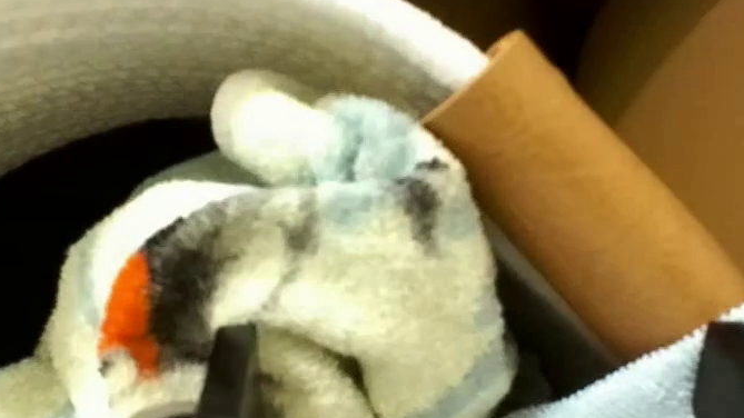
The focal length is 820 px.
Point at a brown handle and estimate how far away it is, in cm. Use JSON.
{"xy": [582, 202], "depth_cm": 15.3}
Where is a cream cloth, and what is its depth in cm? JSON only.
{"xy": [382, 258], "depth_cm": 15.3}
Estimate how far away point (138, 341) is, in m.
0.162
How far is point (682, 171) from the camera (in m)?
0.335
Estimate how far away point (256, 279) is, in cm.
15.4
